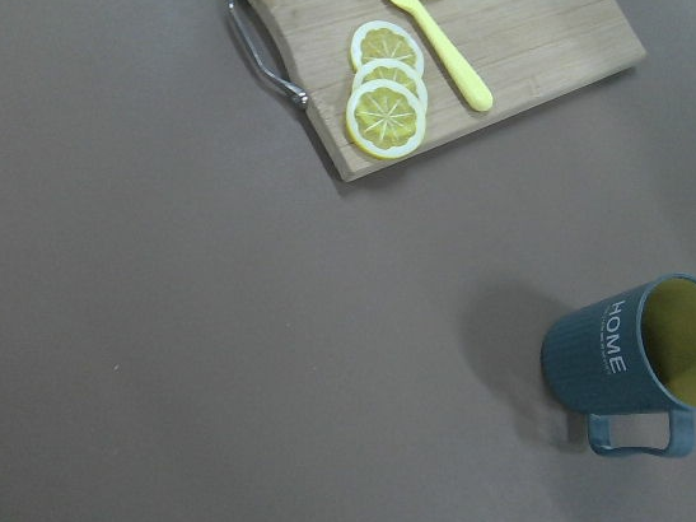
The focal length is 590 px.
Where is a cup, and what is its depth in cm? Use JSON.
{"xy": [654, 348], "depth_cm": 42.2}
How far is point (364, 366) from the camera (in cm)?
38.5
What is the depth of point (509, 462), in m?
0.400
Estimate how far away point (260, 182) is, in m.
0.396
